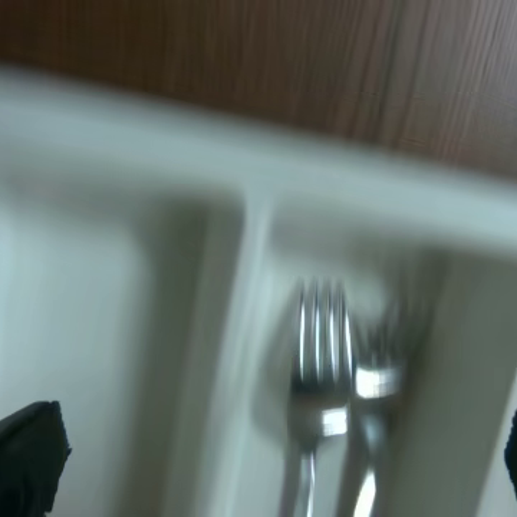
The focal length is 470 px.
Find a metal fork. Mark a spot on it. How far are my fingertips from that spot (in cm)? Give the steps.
Where the fingertips would meet: at (282, 427), depth ≈ 9.5 cm
Metal fork: at (323, 358), depth ≈ 20.0 cm
Ahead = object depth − fingertip depth = 20.0 − 9.5 = 10.5 cm
Right of the fingertips ≈ 1.8 cm
Down from the fingertips ≈ 0.9 cm
Straight-line distance = √(ahead² + right² + down²) = √(10.5² + 1.8² + 0.9²) = 10.7 cm
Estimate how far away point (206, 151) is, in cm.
13.9
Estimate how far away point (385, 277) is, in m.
0.198
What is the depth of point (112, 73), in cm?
17.5
